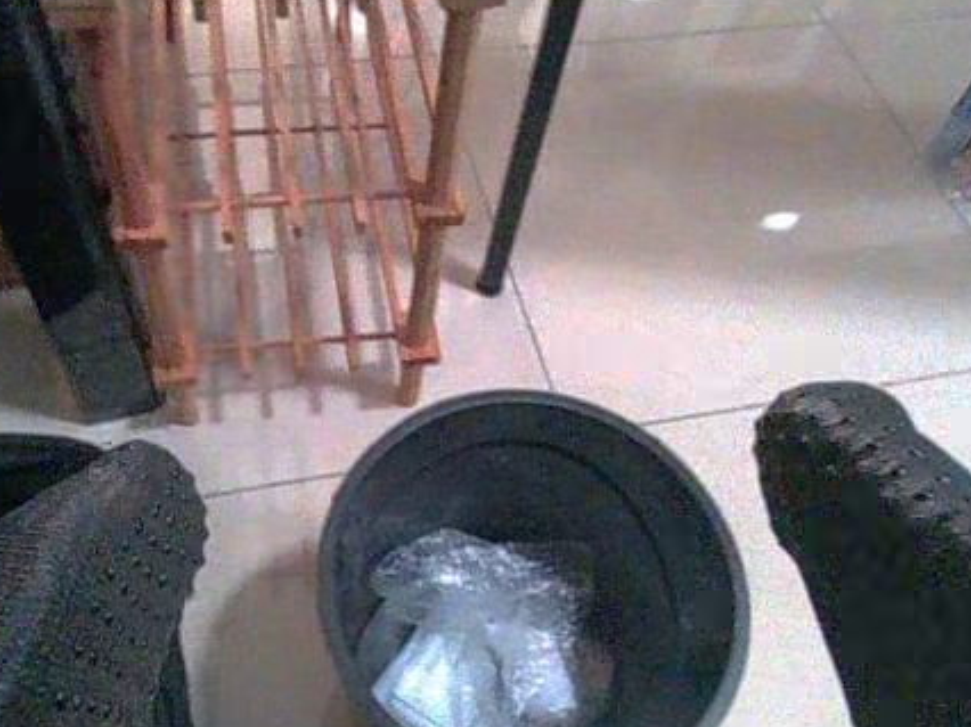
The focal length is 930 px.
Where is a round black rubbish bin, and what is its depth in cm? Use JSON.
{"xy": [498, 466], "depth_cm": 64.6}
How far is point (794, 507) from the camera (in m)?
0.096
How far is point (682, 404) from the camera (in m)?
0.889
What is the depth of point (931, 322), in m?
0.969
